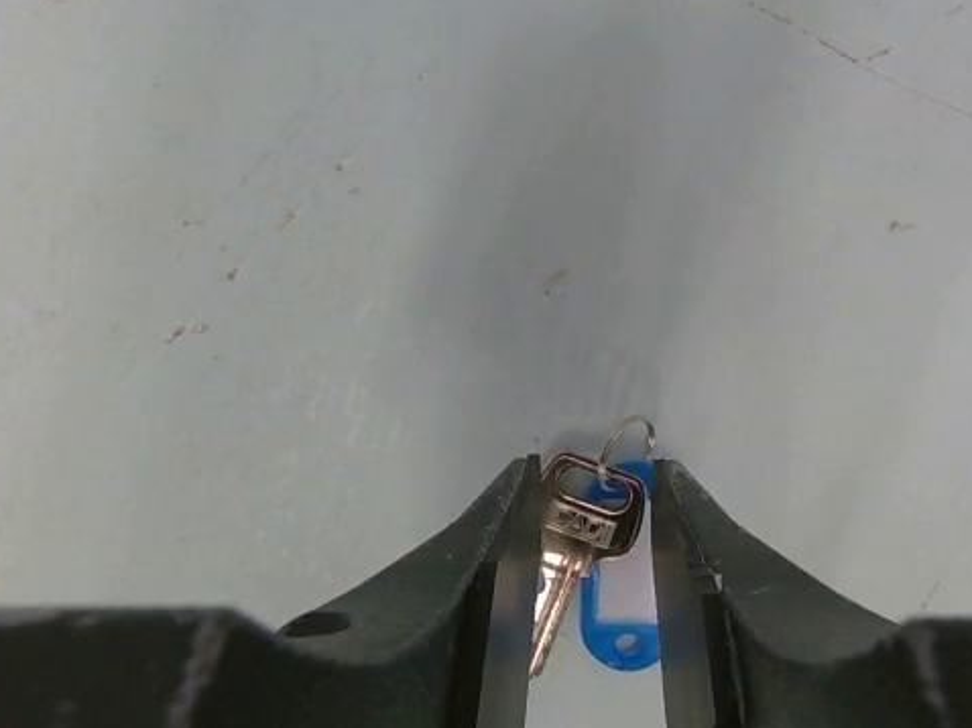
Could you estimate how far the silver key near [584, 533] is from the camera, in cm? Don't use digits.
Seventeen centimetres.

For this frame, decide whether the end effector is aligned with the silver key near [584, 533] to within 5 centimetres. Return a boolean.
True

What's the spacing between the jaw tips and the blue tag near [621, 627], in cm? Don't use digits.
Five centimetres.

